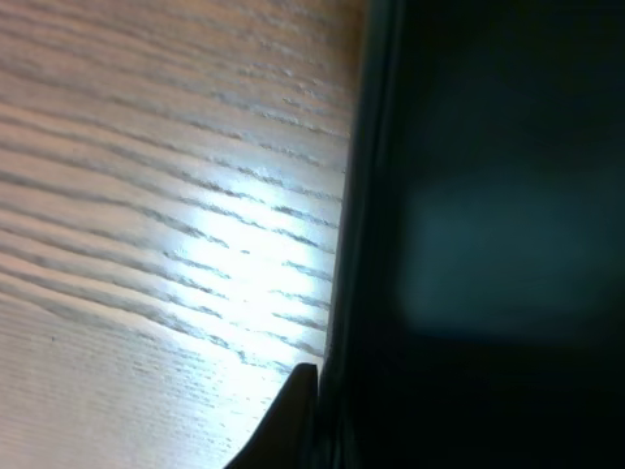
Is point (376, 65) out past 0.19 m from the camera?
No
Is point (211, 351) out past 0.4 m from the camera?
No
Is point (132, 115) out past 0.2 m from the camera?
No
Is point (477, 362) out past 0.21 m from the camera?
No
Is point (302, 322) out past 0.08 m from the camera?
Yes
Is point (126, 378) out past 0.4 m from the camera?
No
